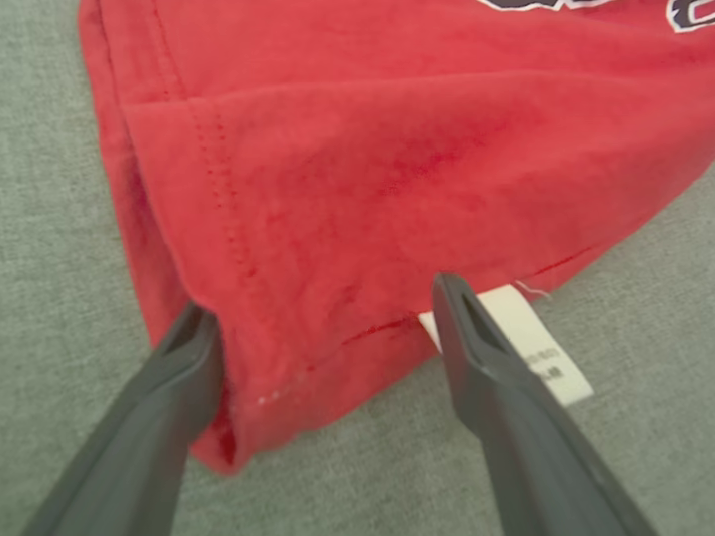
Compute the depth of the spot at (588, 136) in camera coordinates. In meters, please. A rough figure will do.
0.16 meters, roughly.
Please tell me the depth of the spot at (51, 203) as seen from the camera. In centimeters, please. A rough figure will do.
I'd say 10 centimeters.
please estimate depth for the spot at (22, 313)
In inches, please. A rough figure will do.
Maybe 4 inches.
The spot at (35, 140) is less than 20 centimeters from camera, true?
Yes.
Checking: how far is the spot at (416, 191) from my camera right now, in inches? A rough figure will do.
5 inches from the camera.
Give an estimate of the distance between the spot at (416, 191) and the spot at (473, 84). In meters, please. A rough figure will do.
Close to 0.04 meters.
